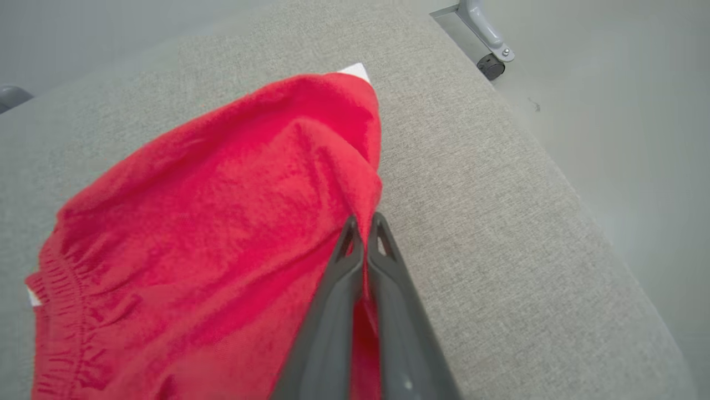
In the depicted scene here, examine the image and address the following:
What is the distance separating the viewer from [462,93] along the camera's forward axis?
0.220 m

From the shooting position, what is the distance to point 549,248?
0.173 meters

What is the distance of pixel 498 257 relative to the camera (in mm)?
170

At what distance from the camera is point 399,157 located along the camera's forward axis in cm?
19.3

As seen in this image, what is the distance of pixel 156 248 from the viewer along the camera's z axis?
16.8 cm

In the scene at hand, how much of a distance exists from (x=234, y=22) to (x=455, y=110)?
22.1 cm

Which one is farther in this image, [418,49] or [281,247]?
[418,49]

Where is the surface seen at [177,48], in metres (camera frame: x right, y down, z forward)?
(-0.160, -0.136, 0.243)

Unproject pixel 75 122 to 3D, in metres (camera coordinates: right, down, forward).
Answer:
(-0.223, -0.061, 0.210)

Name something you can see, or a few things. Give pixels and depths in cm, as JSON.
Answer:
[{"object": "garment", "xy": [211, 233], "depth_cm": 17.3}]

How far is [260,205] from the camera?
6.75 inches

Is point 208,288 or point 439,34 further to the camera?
point 439,34

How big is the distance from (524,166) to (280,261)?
17.9cm

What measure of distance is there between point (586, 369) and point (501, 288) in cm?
6.1

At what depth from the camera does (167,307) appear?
0.156 metres

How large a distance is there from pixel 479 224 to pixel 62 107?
1.122 ft

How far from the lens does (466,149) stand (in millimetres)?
198

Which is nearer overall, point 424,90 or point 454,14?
point 424,90
